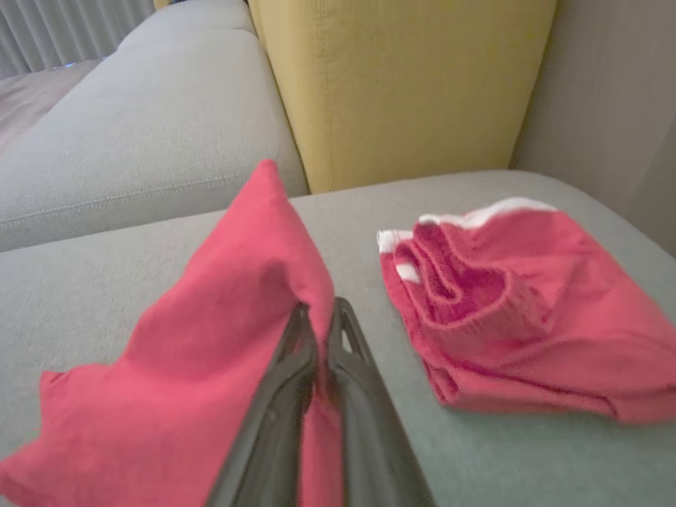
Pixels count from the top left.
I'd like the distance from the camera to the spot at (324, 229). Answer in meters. 0.334 meters
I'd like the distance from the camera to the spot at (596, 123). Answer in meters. 0.422 meters
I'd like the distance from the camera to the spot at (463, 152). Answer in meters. 0.512 meters
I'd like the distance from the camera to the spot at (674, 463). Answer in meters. 0.176 meters
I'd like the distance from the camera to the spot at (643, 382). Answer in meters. 0.171 meters
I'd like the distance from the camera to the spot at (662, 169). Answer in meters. 0.378 meters
